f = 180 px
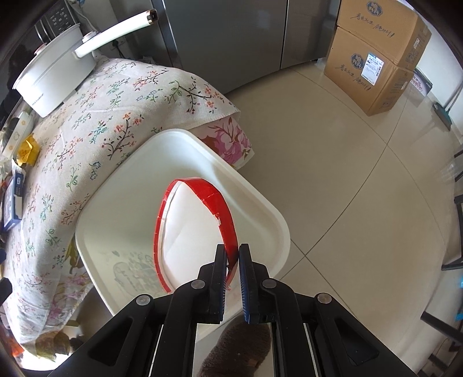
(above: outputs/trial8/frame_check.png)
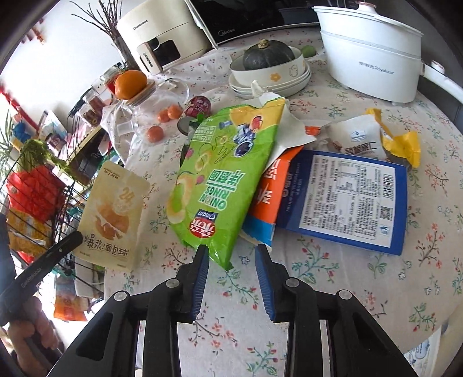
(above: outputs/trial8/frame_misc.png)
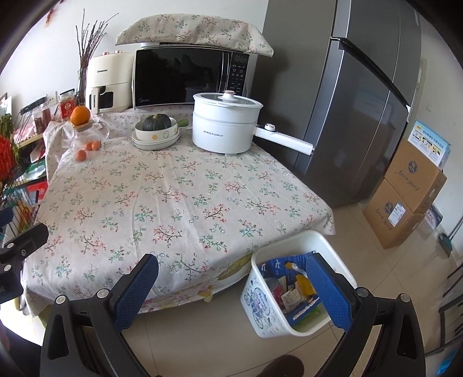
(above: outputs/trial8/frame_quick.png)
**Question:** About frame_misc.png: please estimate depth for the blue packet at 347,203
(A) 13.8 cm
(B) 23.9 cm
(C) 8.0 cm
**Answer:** A

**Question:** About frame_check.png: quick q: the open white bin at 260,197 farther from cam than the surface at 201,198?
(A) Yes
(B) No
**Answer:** A

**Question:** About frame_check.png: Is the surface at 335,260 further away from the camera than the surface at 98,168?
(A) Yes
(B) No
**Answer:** A

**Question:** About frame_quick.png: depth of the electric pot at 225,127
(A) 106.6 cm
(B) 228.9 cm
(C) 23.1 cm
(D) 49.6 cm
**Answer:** D

